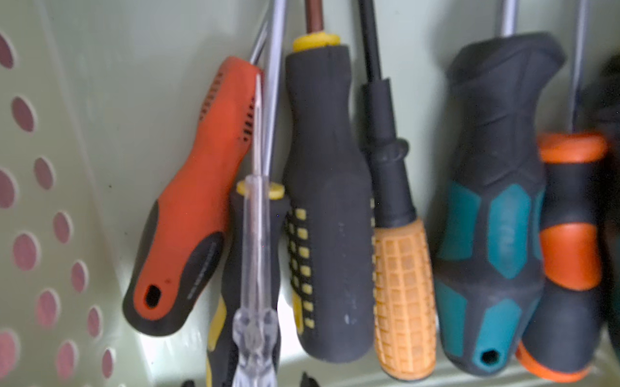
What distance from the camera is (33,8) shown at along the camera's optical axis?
8.6 cm

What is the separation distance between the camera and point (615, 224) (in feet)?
0.353

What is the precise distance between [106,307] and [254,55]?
0.096 m

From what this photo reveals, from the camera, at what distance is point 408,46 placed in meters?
0.114

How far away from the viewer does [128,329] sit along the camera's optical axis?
0.117 meters

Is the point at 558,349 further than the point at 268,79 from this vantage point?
Yes

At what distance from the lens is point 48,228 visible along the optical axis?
8.1 centimetres

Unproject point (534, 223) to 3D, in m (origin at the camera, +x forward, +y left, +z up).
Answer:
(0.111, -0.065, -0.009)

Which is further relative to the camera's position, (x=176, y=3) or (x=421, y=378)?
(x=421, y=378)

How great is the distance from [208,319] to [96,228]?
5.4cm

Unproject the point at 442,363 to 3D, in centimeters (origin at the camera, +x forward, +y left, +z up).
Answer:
(15.2, -5.5, -6.9)

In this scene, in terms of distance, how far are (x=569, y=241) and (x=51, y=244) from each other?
156 millimetres

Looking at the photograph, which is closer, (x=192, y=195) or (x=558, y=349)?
(x=192, y=195)

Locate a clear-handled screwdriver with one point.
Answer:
(254, 359)

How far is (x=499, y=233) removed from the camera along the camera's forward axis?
108 millimetres

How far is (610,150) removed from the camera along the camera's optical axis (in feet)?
0.362

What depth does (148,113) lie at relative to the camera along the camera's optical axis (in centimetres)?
10.2

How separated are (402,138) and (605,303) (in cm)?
7.9
